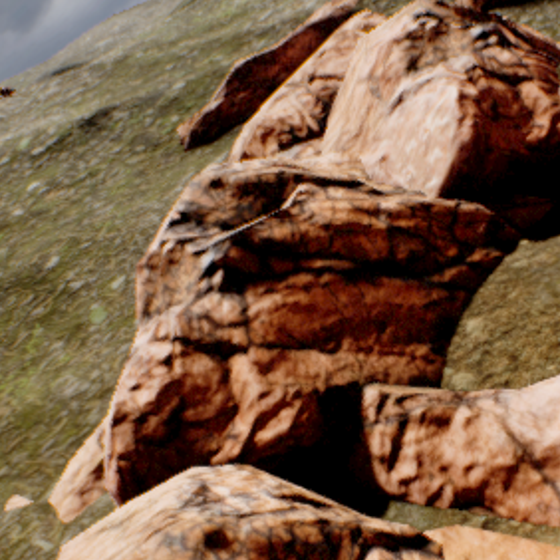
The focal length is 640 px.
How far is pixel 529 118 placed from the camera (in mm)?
27448

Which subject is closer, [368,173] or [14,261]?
[368,173]

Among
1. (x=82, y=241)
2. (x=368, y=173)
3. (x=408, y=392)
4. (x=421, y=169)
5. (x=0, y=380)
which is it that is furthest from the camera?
(x=82, y=241)

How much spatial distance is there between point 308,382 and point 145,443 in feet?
17.5

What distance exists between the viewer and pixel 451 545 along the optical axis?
52.3ft

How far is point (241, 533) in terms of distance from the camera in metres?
14.1

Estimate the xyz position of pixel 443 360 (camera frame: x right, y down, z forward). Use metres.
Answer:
(5.78, 2.85, 21.39)

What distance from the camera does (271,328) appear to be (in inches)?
836

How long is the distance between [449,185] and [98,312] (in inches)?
770

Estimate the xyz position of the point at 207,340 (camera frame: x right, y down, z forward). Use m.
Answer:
(-2.25, 2.14, 21.76)

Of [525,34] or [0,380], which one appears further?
[0,380]

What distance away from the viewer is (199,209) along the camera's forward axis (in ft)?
86.4

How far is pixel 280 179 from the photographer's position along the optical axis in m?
26.4

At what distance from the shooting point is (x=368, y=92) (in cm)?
3391

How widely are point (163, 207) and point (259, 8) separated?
34.1 m

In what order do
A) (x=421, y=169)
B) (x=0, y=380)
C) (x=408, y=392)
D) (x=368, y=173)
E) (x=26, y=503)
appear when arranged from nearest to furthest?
1. (x=408, y=392)
2. (x=26, y=503)
3. (x=421, y=169)
4. (x=368, y=173)
5. (x=0, y=380)

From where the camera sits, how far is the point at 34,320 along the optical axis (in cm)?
3770

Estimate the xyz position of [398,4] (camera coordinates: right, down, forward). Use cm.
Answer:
(952, -2078, 5101)

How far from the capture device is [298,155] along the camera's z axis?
122 ft

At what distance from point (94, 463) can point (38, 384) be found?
8216mm

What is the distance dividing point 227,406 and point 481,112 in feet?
52.1

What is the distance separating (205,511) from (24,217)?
40554mm

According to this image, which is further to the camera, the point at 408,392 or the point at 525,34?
the point at 525,34
